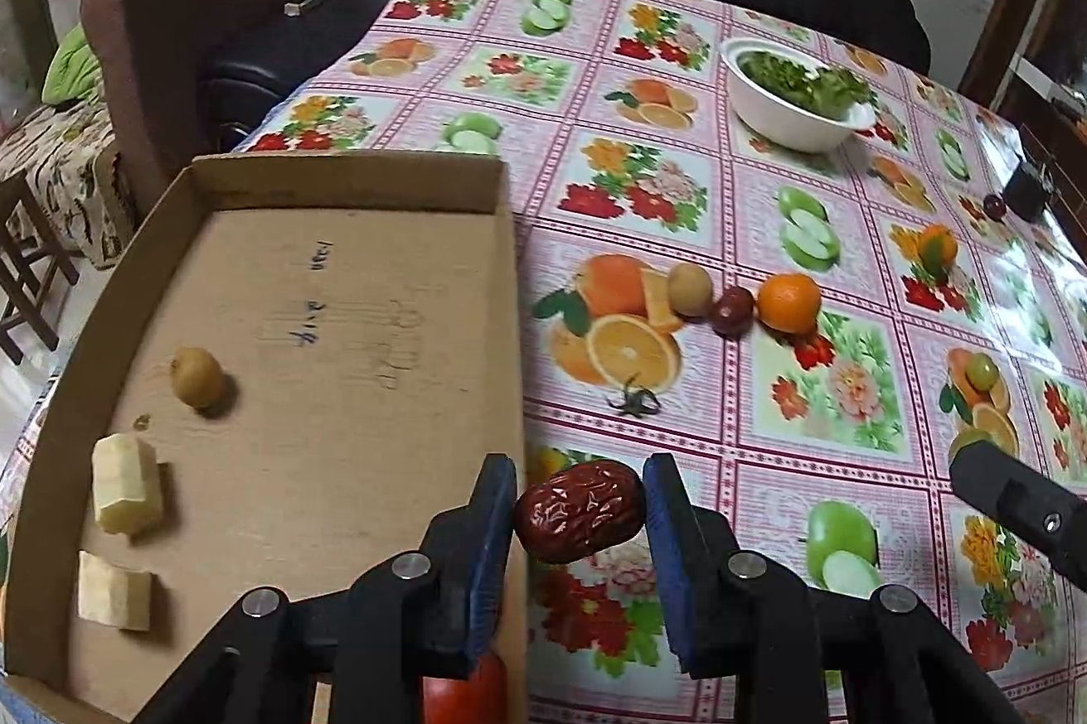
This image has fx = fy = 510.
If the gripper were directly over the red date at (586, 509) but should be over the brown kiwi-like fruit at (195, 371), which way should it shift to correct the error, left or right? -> left
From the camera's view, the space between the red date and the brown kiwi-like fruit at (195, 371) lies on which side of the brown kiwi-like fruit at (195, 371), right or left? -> right
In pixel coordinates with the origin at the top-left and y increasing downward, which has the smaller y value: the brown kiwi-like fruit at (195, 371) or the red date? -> the brown kiwi-like fruit
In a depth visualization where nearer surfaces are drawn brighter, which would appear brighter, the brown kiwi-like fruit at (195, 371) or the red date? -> the red date
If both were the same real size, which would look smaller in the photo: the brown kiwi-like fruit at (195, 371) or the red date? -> the brown kiwi-like fruit
